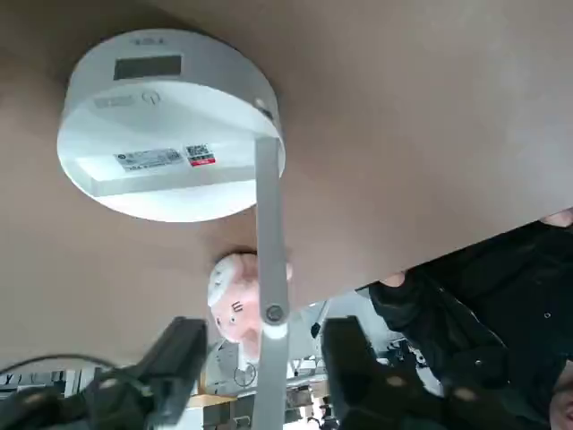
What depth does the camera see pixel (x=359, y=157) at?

Pixel (x=359, y=157) sits about 26.4 cm away.

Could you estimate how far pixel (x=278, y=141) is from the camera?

That's 18.3 cm.

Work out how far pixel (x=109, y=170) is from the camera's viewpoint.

19.0 cm, roughly.

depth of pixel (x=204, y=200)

21.9 cm, roughly.

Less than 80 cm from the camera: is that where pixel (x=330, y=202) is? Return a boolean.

true

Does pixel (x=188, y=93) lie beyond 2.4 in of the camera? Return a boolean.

true

